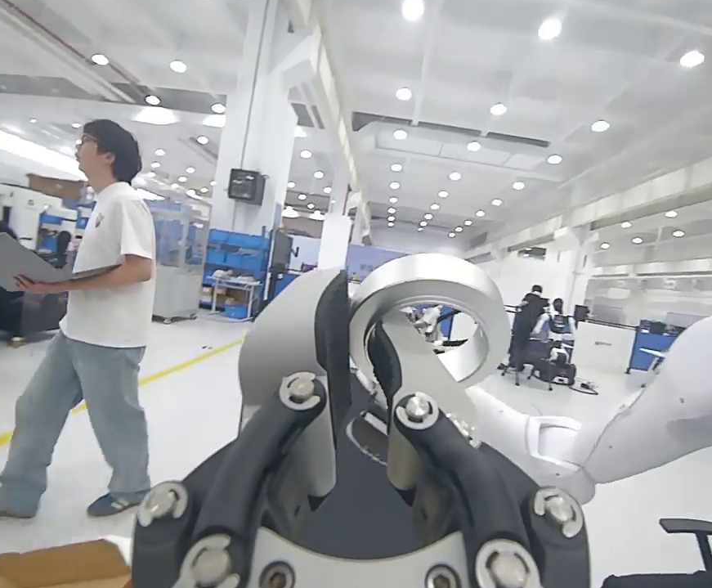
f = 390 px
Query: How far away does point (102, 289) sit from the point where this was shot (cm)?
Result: 145.9 cm.
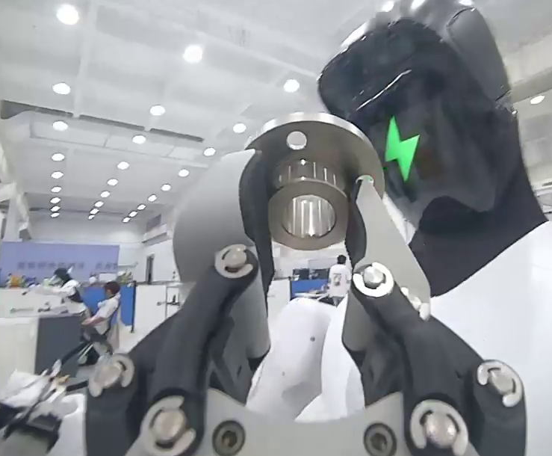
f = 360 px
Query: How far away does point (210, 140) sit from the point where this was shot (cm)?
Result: 674.9 cm.
